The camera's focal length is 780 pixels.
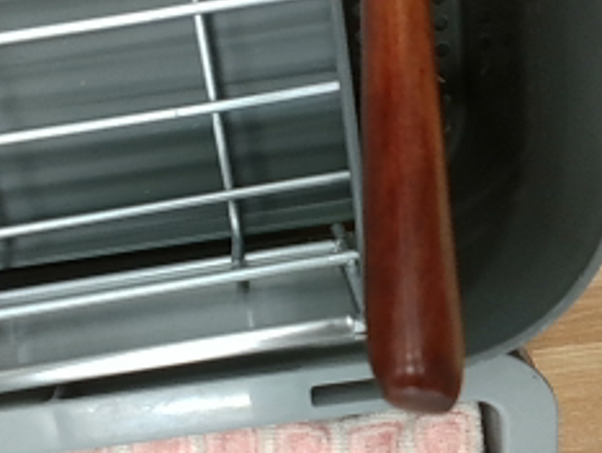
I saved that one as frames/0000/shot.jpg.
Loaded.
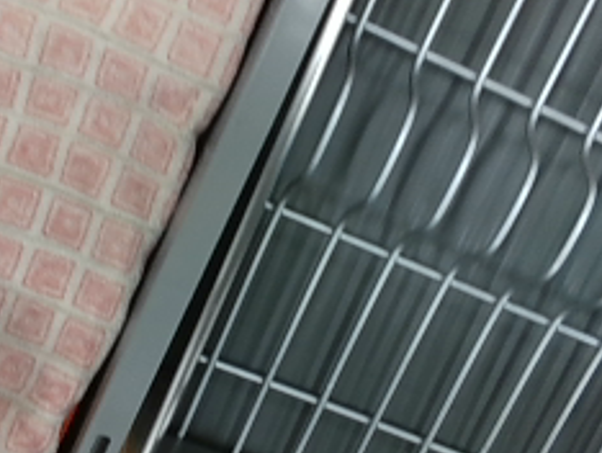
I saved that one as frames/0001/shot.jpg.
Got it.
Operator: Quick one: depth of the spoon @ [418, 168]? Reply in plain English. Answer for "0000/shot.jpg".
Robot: Maybe 99 mm.
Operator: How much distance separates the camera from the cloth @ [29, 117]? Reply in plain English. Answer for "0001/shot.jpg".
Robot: About 315 mm from the camera.
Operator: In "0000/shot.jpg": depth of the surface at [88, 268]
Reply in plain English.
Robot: Estimated at 268 mm.
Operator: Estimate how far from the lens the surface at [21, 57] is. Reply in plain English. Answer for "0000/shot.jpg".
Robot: Maybe 260 mm.
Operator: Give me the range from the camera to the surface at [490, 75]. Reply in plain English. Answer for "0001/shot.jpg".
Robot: About 390 mm from the camera.
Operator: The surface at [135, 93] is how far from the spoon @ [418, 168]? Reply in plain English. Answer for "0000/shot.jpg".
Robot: My estimate is 185 mm.
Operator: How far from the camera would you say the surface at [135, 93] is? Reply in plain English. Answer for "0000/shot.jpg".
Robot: 266 mm.
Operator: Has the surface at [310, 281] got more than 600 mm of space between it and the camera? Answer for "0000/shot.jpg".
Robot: No
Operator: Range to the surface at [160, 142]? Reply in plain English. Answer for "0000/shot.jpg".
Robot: Looks like 271 mm.
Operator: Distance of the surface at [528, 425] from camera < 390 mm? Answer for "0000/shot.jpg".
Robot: Yes
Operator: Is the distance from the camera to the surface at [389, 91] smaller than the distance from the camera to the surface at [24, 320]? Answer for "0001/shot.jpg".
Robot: No
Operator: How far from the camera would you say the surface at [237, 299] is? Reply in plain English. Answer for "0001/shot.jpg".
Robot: It's roughly 387 mm from the lens.
